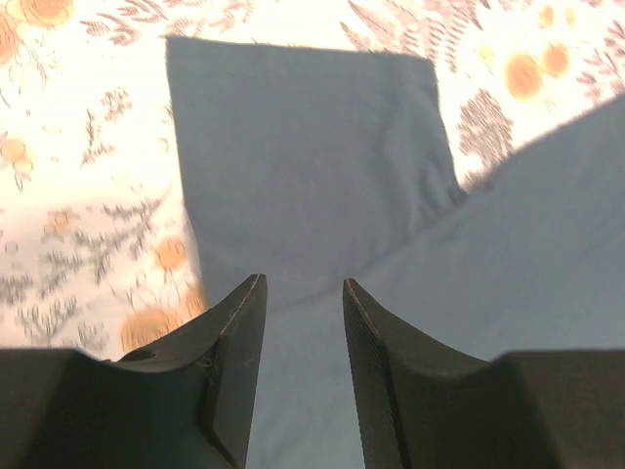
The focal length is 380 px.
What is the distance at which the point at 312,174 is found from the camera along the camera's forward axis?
0.903 ft

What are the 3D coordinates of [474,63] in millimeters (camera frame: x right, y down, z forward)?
(137, -142, 308)

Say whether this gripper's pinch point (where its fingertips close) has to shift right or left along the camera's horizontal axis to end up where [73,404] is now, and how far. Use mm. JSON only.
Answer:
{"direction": "left", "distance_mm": 20}

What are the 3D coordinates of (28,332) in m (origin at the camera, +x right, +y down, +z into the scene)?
(-0.168, 0.058, 0.231)

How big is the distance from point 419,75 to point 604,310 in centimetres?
29.9

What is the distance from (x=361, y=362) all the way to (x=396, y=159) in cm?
22.5

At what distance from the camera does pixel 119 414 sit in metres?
0.043

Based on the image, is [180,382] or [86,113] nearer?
[180,382]

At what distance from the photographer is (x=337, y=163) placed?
0.280m

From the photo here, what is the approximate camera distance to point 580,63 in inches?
13.43

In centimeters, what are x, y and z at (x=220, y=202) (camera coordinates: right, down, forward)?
(-5.7, -2.4, 25.8)

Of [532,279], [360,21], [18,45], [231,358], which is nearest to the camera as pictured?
[231,358]

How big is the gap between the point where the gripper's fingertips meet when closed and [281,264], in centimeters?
12.6

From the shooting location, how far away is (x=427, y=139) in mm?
301

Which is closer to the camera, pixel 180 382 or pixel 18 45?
pixel 180 382

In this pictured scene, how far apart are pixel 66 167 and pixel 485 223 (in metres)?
0.314

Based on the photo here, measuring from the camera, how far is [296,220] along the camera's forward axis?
10.80 inches

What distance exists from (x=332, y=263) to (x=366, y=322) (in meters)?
0.190

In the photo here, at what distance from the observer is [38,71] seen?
8.70 inches

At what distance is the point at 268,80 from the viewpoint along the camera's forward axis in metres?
0.261

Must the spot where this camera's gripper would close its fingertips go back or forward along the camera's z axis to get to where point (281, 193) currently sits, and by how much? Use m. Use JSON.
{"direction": "forward", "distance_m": 0.120}

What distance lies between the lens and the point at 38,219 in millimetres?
227

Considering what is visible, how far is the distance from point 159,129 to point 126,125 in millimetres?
20

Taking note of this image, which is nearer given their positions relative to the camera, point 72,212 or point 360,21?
point 72,212

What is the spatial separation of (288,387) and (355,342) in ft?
0.645

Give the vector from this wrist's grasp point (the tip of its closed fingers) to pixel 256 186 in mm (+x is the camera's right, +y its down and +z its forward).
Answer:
(-32, -54, 115)

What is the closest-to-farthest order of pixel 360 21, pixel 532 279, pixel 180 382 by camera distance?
pixel 180 382 → pixel 360 21 → pixel 532 279
